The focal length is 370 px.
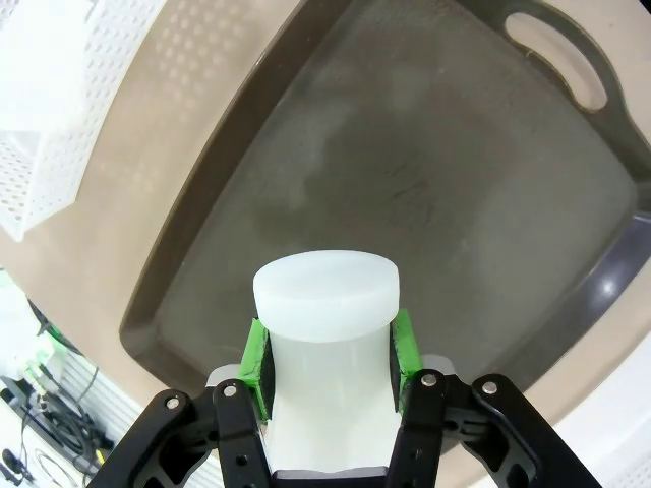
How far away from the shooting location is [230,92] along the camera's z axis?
22.5cm

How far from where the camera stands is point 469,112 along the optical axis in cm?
20.5

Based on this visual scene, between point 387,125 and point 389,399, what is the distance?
160 mm

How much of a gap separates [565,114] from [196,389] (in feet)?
1.191

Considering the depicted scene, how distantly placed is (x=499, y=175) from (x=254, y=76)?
163mm

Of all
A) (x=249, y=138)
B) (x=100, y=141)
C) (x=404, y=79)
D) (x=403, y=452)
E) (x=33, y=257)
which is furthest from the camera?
(x=33, y=257)

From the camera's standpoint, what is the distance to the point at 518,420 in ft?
0.264

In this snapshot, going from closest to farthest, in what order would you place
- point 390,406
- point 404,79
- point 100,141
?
point 390,406 < point 404,79 < point 100,141

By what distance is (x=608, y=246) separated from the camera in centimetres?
21.5

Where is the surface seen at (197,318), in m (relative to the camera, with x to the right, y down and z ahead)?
(-0.106, 0.054, 0.290)

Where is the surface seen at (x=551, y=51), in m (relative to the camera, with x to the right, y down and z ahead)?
(0.143, -0.128, 0.177)

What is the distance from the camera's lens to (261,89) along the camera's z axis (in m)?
0.206

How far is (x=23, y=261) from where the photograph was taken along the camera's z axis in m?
0.314

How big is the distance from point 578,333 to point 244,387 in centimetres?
23.8

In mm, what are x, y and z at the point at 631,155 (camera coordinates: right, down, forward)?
(206, -67, 181)

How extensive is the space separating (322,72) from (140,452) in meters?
0.216

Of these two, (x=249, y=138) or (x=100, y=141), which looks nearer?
(x=249, y=138)

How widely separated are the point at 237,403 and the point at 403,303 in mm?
179

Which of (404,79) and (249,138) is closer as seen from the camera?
(404,79)

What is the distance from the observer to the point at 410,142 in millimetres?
218

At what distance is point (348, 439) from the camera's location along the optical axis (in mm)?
128

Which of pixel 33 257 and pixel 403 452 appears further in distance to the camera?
pixel 33 257

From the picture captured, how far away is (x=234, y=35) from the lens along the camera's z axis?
0.692ft
